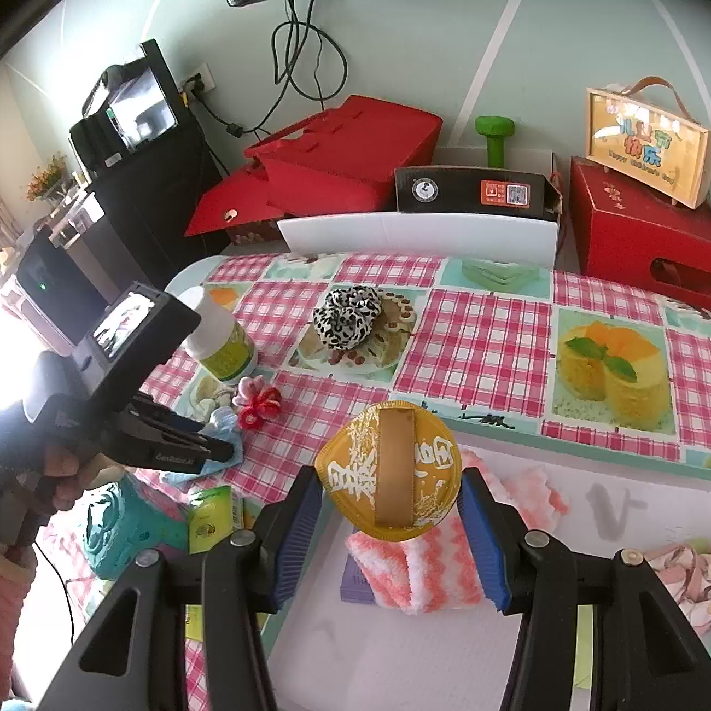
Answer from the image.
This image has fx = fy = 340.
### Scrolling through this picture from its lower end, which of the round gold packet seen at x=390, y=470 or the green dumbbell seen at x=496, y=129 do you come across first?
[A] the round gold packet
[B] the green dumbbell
[A] the round gold packet

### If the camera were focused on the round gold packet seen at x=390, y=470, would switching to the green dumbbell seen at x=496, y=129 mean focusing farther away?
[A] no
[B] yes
[B] yes

